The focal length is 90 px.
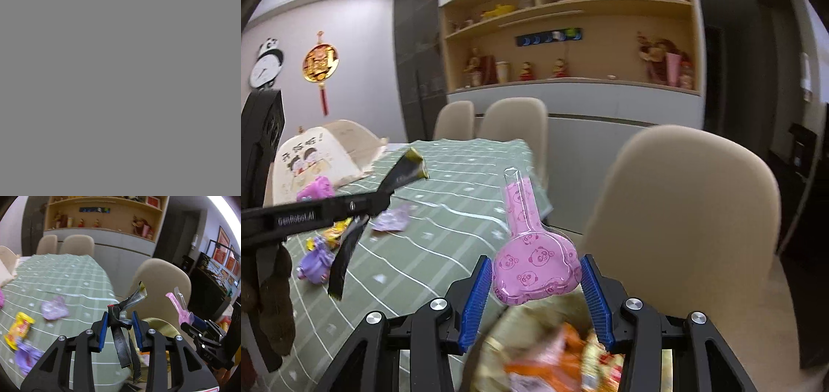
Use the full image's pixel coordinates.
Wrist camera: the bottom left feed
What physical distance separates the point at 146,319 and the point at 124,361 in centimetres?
26.4

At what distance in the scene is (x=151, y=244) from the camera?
3.313 ft

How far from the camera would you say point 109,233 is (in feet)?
3.13

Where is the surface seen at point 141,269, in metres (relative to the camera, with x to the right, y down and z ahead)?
(0.124, -0.127, 0.502)

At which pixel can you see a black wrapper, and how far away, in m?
(119, 321), 0.109 m

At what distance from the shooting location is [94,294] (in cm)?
29.9

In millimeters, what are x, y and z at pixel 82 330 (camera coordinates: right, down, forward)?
(-88, 91, 191)

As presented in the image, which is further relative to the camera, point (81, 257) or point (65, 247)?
point (65, 247)

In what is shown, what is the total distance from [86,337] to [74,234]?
1.31 meters

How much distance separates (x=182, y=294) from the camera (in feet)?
1.56

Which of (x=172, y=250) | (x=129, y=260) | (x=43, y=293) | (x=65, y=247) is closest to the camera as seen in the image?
(x=43, y=293)

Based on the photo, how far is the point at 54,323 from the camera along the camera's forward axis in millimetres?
181

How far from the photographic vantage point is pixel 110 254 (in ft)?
3.65

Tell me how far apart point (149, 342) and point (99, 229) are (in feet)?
3.96

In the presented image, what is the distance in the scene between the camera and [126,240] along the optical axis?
1008 millimetres

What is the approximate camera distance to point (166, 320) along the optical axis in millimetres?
549

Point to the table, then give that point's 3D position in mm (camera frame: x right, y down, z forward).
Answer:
(63, 277), at (-236, -61, 333)

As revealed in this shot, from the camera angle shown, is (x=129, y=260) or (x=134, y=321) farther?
(x=129, y=260)

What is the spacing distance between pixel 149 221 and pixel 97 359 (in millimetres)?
1554
